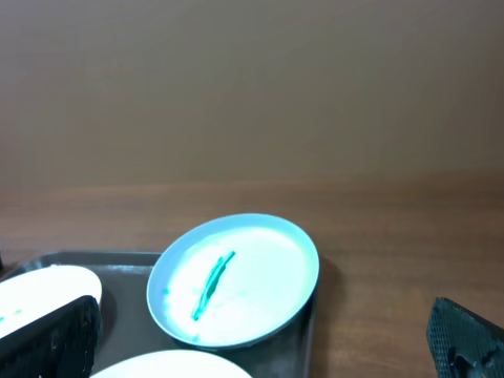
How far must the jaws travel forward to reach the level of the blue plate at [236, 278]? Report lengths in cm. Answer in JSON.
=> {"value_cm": 22.7}
